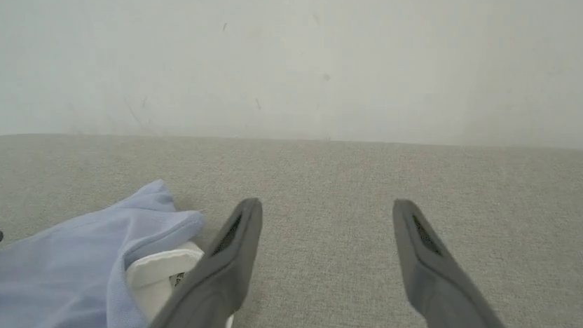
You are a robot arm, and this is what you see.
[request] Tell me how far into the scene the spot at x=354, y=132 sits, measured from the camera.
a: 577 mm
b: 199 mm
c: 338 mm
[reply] a: 577 mm
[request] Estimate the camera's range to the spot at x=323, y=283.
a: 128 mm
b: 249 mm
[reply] b: 249 mm
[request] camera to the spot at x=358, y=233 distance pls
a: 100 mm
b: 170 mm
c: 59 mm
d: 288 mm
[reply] d: 288 mm
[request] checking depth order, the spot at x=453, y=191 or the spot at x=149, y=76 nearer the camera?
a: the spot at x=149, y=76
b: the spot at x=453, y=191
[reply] b: the spot at x=453, y=191
